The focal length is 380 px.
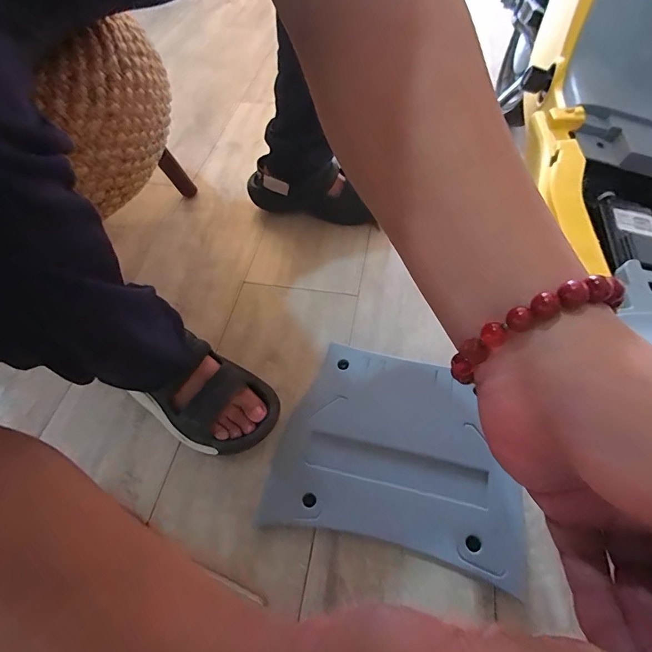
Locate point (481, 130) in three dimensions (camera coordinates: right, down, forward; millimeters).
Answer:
(69, -87, 168)

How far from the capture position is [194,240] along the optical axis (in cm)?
72.0

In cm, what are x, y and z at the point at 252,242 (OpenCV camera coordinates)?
(-13.9, -15.7, 70.9)

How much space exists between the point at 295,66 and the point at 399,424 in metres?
0.523

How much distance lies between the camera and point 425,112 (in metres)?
0.170

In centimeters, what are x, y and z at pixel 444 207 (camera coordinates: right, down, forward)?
(5.2, -5.2, 16.6)

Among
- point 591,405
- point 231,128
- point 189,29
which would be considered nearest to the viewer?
point 591,405

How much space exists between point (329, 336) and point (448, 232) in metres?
0.413

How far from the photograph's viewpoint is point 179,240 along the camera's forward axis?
72.1cm

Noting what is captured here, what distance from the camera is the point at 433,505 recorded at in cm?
43.1

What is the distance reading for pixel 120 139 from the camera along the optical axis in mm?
472

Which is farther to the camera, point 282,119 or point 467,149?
point 282,119

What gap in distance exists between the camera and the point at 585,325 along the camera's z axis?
0.134 metres

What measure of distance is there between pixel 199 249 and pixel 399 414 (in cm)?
47.3

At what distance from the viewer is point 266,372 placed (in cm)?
55.4

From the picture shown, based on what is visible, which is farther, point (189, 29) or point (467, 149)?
point (189, 29)

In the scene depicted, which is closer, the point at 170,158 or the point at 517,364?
the point at 517,364

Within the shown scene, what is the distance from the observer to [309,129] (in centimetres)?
58.7

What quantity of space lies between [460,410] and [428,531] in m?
0.148

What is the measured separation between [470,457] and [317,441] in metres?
0.187

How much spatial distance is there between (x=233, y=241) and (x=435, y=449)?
0.509m

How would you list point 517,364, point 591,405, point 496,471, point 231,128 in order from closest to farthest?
1. point 591,405
2. point 517,364
3. point 496,471
4. point 231,128

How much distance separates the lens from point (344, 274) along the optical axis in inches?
25.46
